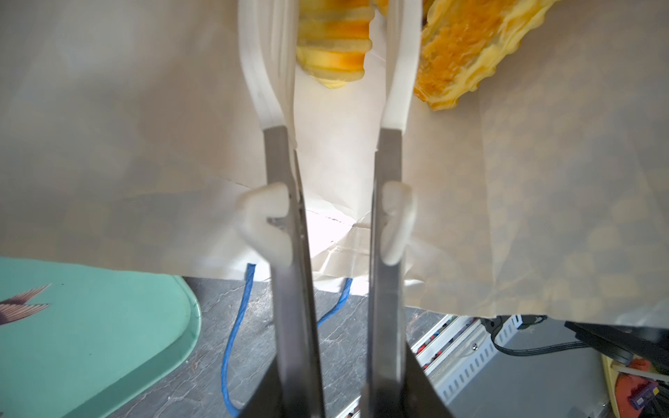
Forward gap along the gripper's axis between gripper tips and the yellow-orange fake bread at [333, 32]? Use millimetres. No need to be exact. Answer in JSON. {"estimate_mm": 127}
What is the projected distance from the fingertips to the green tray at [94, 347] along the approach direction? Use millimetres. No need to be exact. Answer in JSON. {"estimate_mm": 57}
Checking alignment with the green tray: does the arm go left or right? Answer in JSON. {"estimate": "left"}
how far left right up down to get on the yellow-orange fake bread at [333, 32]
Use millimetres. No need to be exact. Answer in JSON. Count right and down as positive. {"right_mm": -1, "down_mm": -114}
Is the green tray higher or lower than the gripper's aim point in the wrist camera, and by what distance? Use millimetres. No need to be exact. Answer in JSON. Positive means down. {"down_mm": 84}
